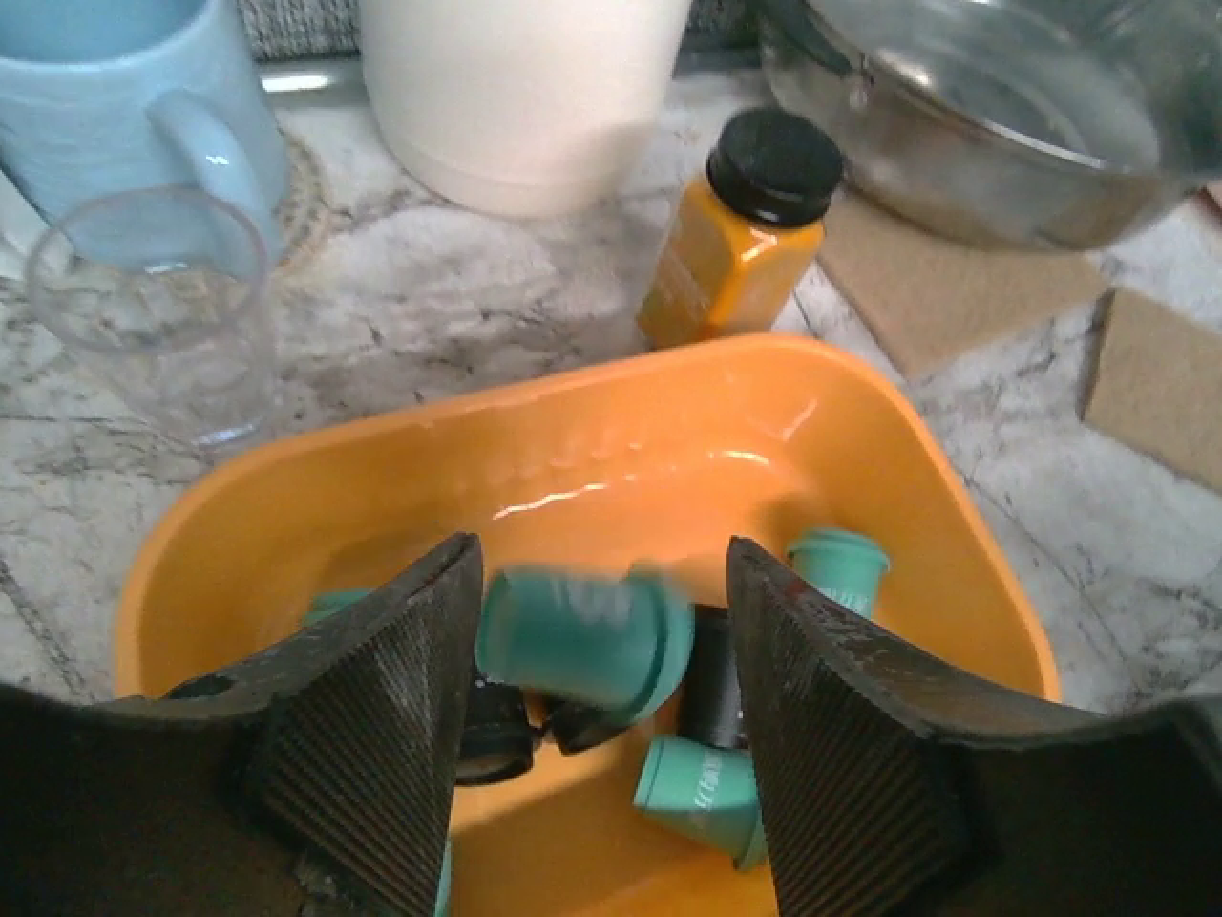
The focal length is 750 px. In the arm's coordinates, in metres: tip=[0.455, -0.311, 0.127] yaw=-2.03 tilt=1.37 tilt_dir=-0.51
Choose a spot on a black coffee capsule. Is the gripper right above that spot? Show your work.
Black coffee capsule: pixel (711, 705)
Where the gripper would land: (549, 615)
Gap right in the picture ~ 0.058 m
Gap up in the picture ~ -0.013 m
Picture right, in the arm's axes = (cos(yaw), sin(yaw)) = (cos(-2.03), sin(-2.03)) = (-0.443, -0.896)
Picture up, in the arm's axes = (-sin(yaw), cos(yaw)) = (0.896, -0.443)
Move = gap right * picture right + gap up * picture up = 0.058 * (-0.443, -0.896) + (-0.013) * (0.896, -0.443) = (-0.037, -0.046) m
Target = tip + move = (0.455, -0.311) + (-0.037, -0.046) = (0.418, -0.357) m
Distance to move = sqrt((-0.037)**2 + (-0.046)**2) = 0.059 m
Lined up (within 0.02 m)? 0.059 >= 0.02, so no
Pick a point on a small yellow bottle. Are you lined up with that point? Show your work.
Small yellow bottle: pixel (745, 237)
Where the gripper would land: (549, 615)
Gap right in the picture ~ 0.060 m
Gap up in the picture ~ 0.127 m
Picture right, in the arm's axes = (cos(yaw), sin(yaw)) = (cos(-2.03), sin(-2.03)) = (-0.443, -0.896)
Picture up, in the arm's axes = (-sin(yaw), cos(yaw)) = (0.896, -0.443)
Move = gap right * picture right + gap up * picture up = 0.060 * (-0.443, -0.896) + 0.127 * (0.896, -0.443) = (0.087, -0.110) m
Target = tip + move = (0.455, -0.311) + (0.087, -0.110) = (0.542, -0.421) m
Distance to move = sqrt(0.087**2 + (-0.110)**2) = 0.140 m
Lined up (within 0.02 m)? 0.140 >= 0.02, so no
